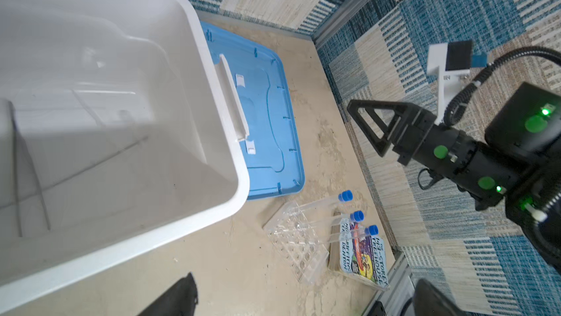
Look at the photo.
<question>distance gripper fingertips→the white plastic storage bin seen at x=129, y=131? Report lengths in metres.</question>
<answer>Estimated at 0.348 metres.</answer>
